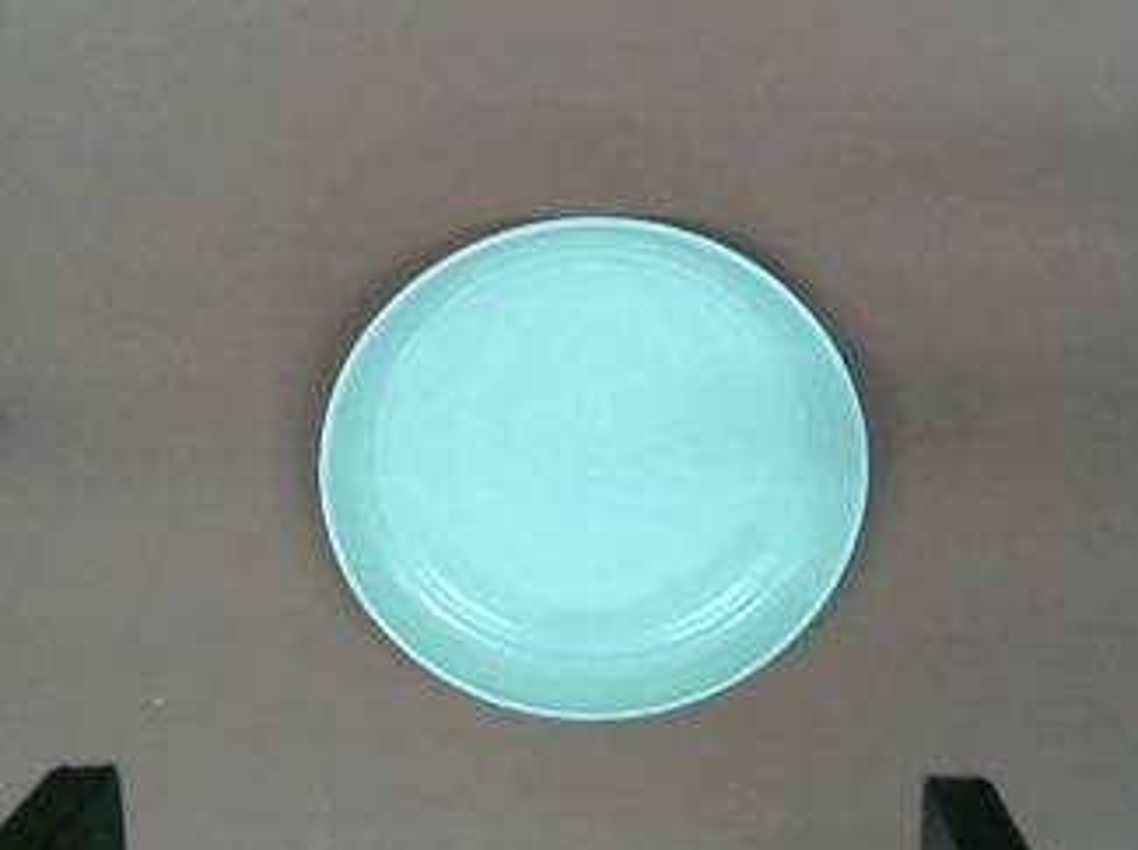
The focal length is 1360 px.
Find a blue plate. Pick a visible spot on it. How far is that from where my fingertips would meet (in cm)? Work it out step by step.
Where the fingertips would meet: pixel (535, 806), depth ≈ 16.4 cm
Blue plate: pixel (597, 428), depth ≈ 50.7 cm
Ahead = object depth - fingertip depth = 50.7 - 16.4 = 34.3 cm
Right of the fingertips ≈ 0.0 cm
Down from the fingertips ≈ -1.7 cm
Distance = √(ahead² + right² + down²) = √(34.3² + 0.0² + (-1.7)²) = 34.3 cm
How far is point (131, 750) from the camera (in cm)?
54.9
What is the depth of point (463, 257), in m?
0.468
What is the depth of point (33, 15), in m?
0.460
